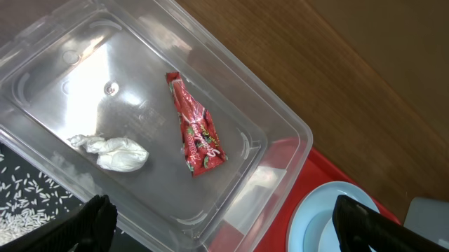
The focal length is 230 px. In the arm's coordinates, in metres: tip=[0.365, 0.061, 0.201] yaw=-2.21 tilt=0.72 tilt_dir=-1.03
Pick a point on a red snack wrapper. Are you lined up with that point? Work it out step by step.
Red snack wrapper: pixel (205, 154)
Spot straight below the gripper: (172, 184)
Gap right in the image ≈ 0.038 m
Gap up in the image ≈ 0.038 m
Image right, in the arm's axes = (cos(yaw), sin(yaw)) = (cos(-2.21), sin(-2.21)) = (-0.597, -0.803)
Image up, in the arm's axes = (-sin(yaw), cos(yaw)) = (0.803, -0.597)
Move = gap right × image right + gap up × image up = 0.038 × (-0.597, -0.803) + 0.038 × (0.803, -0.597) = (0.008, -0.053) m
New position = tip + move = (0.365, 0.061) + (0.008, -0.053) = (0.373, 0.008) m
Distance to move = √(0.008² + (-0.053)²) = 0.054 m
Lined up (within 0.02 m)? 0.054 ≥ 0.02, so no
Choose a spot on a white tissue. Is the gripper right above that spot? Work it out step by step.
White tissue: pixel (122, 155)
Spot straight below the gripper: (172, 184)
Gap right in the image ≈ -0.059 m
Gap up in the image ≈ 0.032 m
Image right, in the arm's axes = (cos(yaw), sin(yaw)) = (cos(-2.21), sin(-2.21)) = (-0.597, -0.803)
Image up, in the arm's axes = (-sin(yaw), cos(yaw)) = (0.803, -0.597)
Move = gap right × image right + gap up × image up = -0.059 × (-0.597, -0.803) + 0.032 × (0.803, -0.597) = (0.061, 0.028) m
New position = tip + move = (0.365, 0.061) + (0.061, 0.028) = (0.426, 0.089) m
Distance to move = √(0.061² + 0.028²) = 0.067 m
Lined up (within 0.02 m)? 0.067 ≥ 0.02, so no
